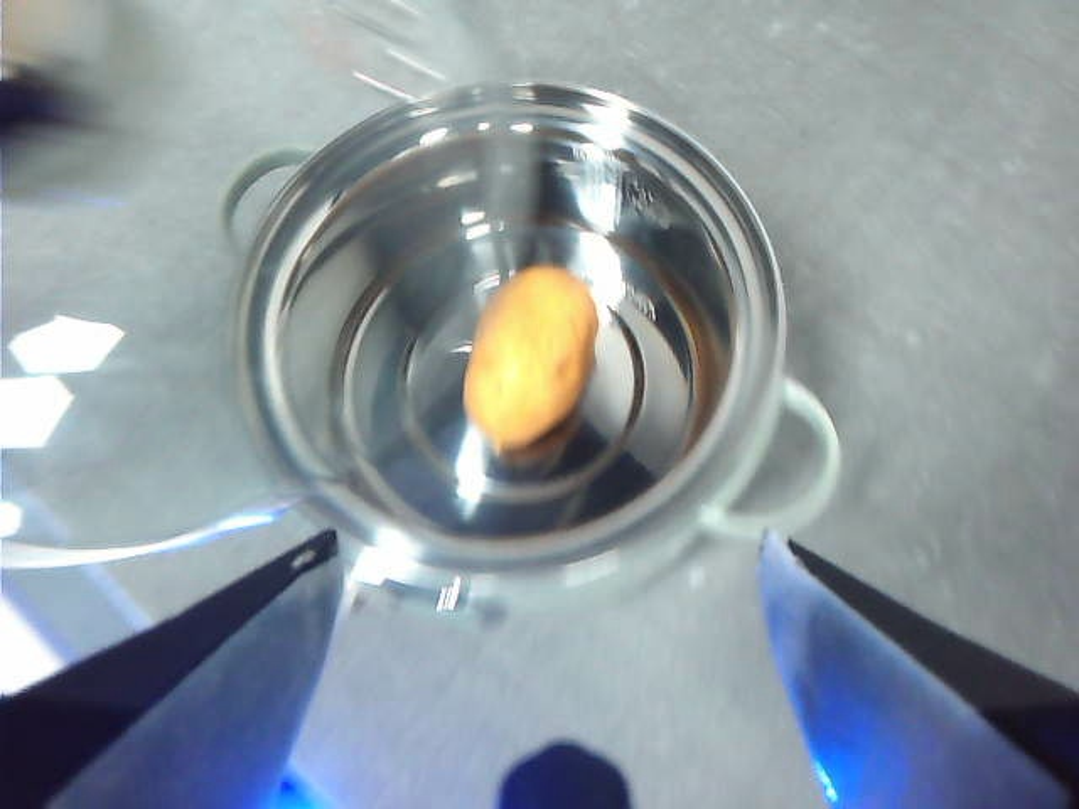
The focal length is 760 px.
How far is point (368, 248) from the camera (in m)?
0.38
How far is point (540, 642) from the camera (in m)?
0.41
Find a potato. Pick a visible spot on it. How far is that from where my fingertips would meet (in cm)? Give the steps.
Where the fingertips would meet: pixel (552, 548), depth ≈ 13.4 cm
Potato: pixel (528, 359), depth ≈ 34.4 cm
Ahead = object depth - fingertip depth = 34.4 - 13.4 = 21.0 cm
Right of the fingertips ≈ -1.1 cm
Down from the fingertips ≈ -4.5 cm
Distance = sqrt(ahead^2 + right^2 + down^2) = sqrt(21.0^2 + (-1.1)^2 + (-4.5)^2) = 21.5 cm
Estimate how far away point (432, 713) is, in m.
0.41
